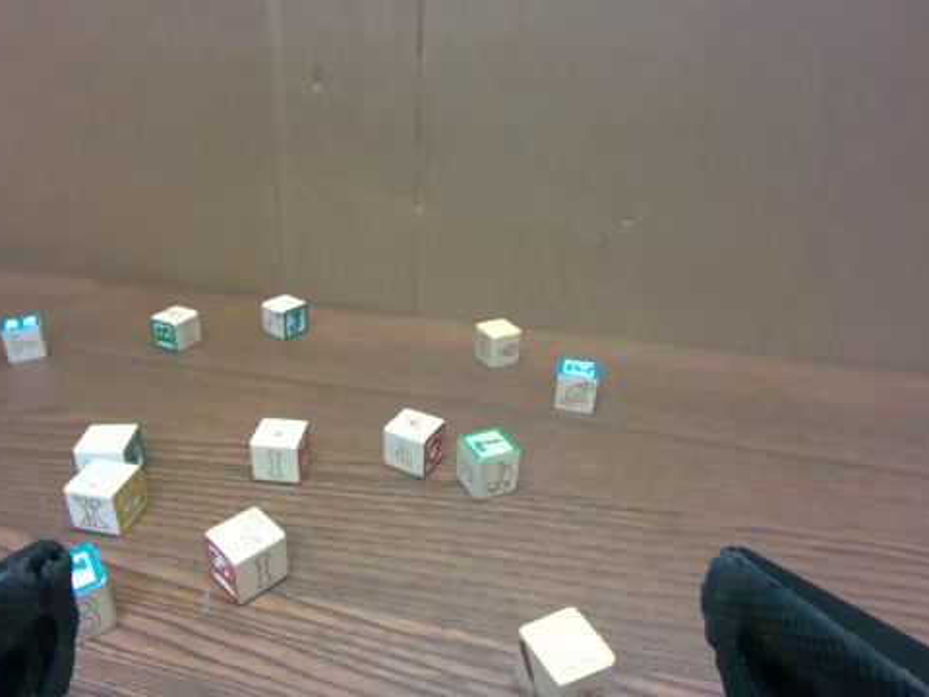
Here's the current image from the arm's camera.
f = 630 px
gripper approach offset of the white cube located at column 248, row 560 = 0.164 metres
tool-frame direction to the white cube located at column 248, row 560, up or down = down
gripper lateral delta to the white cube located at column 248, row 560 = 0.078 metres to the left
